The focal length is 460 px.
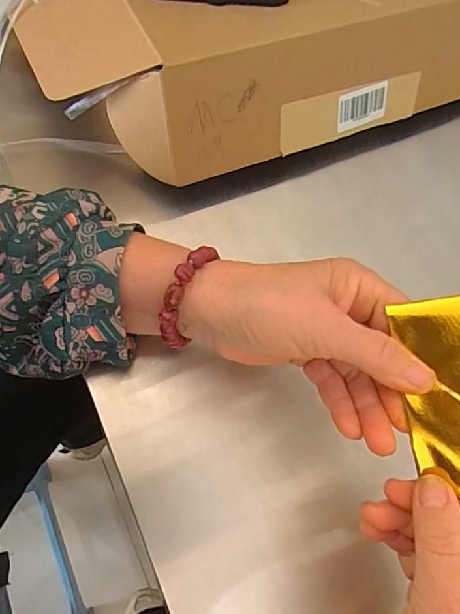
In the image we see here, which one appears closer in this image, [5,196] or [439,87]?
[5,196]

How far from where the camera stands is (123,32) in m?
0.30

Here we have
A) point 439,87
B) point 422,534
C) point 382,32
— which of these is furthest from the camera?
point 439,87

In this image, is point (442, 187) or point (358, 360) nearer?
point (358, 360)

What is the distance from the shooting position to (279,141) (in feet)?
1.21

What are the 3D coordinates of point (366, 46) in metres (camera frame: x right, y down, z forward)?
(0.100, -0.199, 0.362)

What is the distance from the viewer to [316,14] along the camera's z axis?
34.5 cm

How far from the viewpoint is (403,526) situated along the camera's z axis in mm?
250

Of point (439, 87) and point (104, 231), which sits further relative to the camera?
point (439, 87)

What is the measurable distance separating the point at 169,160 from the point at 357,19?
176mm

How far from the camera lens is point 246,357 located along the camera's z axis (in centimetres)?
26.9

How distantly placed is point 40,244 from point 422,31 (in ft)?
1.10

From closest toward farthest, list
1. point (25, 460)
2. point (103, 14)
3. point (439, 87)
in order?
point (103, 14) < point (439, 87) < point (25, 460)

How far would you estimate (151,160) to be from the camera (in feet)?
1.11

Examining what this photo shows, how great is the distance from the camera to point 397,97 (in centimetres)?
40.5

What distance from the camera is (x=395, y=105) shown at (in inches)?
16.11

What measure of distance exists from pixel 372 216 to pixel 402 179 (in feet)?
0.18

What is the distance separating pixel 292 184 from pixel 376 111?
0.09 m

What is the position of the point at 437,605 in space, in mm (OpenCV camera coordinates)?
(84, 125, 204)

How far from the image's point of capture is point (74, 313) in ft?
0.85

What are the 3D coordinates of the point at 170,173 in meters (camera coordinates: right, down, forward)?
(-0.048, -0.101, 0.339)

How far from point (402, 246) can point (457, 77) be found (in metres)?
0.16

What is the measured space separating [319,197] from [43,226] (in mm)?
236
